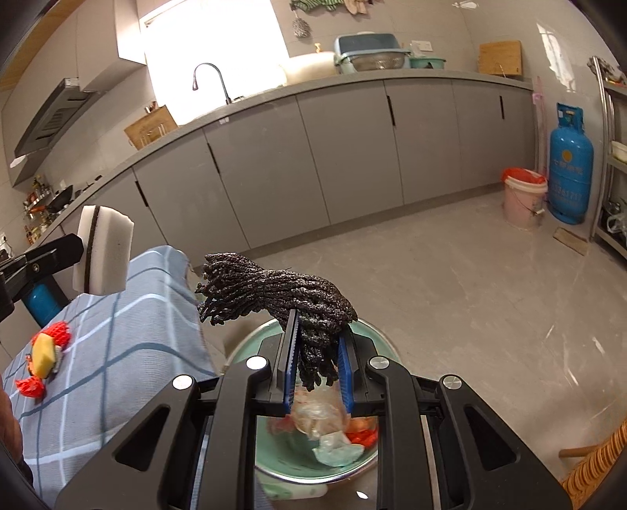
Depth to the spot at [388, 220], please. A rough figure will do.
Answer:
Approx. 1252 mm.
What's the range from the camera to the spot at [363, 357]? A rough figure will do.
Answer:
Approx. 84 mm.
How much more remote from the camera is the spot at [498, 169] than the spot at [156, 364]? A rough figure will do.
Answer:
Approx. 941 mm.
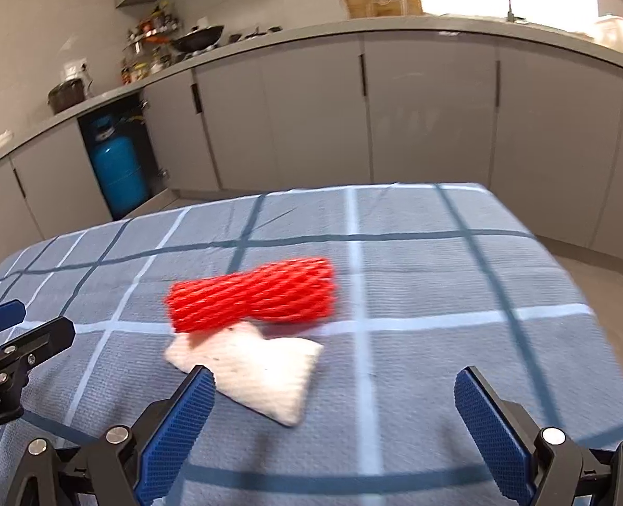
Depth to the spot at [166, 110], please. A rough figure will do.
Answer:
Approx. 1456 mm.
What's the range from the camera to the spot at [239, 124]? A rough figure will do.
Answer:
Approx. 1310 mm.
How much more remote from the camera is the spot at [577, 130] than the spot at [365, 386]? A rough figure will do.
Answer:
Approx. 498 mm.
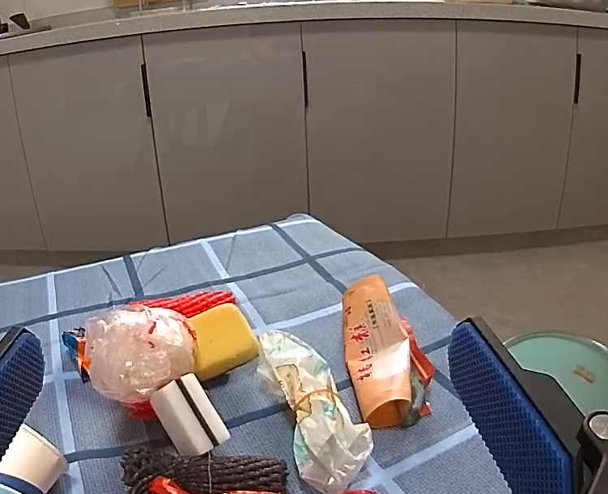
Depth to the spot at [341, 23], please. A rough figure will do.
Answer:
Approx. 1204 mm.
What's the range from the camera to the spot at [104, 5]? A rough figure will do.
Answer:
Approx. 1628 mm.
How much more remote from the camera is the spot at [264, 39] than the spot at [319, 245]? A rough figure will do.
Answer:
Approx. 561 mm.
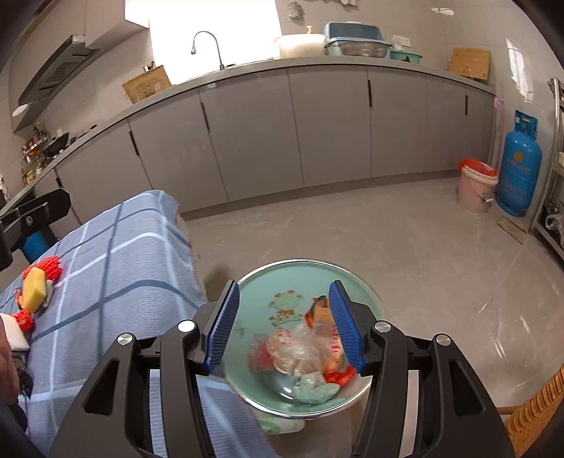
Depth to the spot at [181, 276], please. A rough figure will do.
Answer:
Approx. 255 mm.
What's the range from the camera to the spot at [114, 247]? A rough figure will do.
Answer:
Approx. 255 mm.
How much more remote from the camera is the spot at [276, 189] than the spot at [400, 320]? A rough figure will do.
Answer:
Approx. 593 mm.
